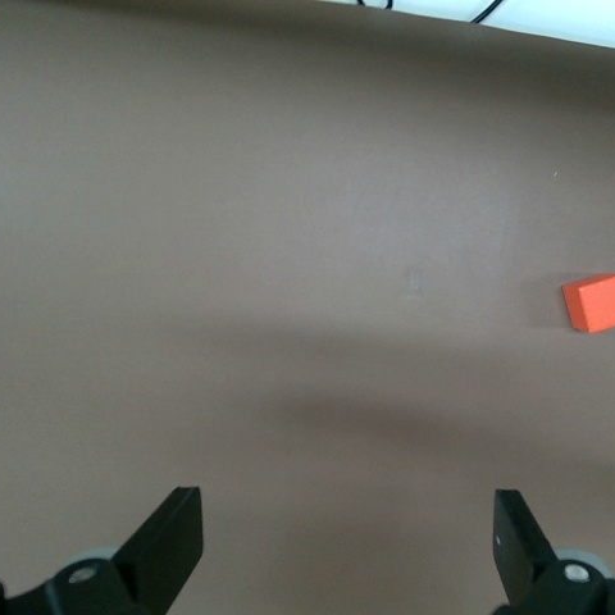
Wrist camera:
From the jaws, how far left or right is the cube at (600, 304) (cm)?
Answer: To line the gripper up with the cube at (600, 304), it needs to move 23.0 cm right.
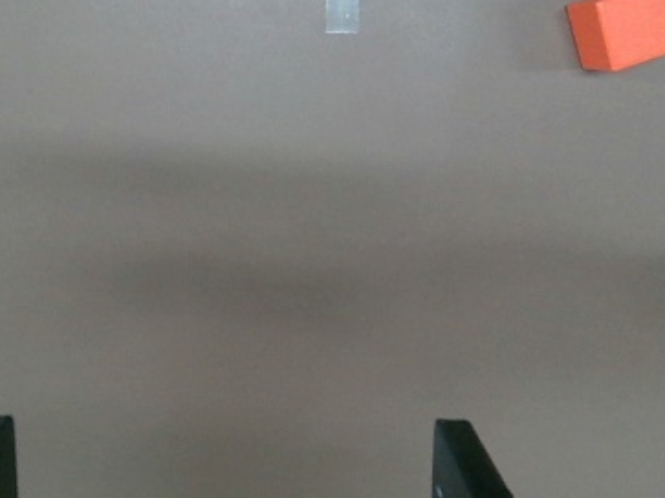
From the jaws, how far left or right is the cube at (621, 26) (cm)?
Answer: To line the gripper up with the cube at (621, 26), it needs to move 24.3 cm right.
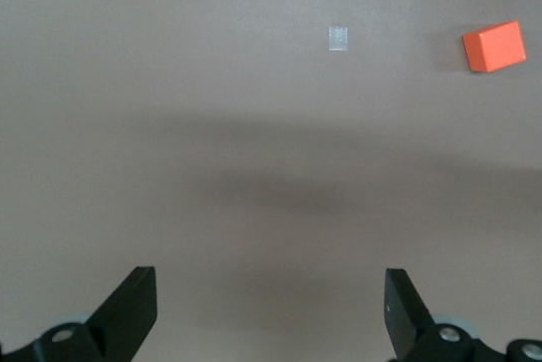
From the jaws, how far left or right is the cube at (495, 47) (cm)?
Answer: To line the gripper up with the cube at (495, 47), it needs to move 24.9 cm right.
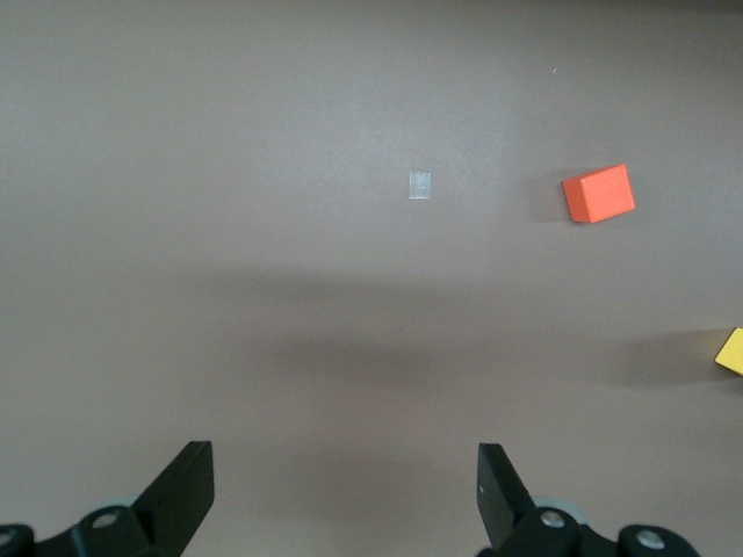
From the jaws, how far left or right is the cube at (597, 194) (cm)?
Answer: To line the gripper up with the cube at (597, 194), it needs to move 24.3 cm right.
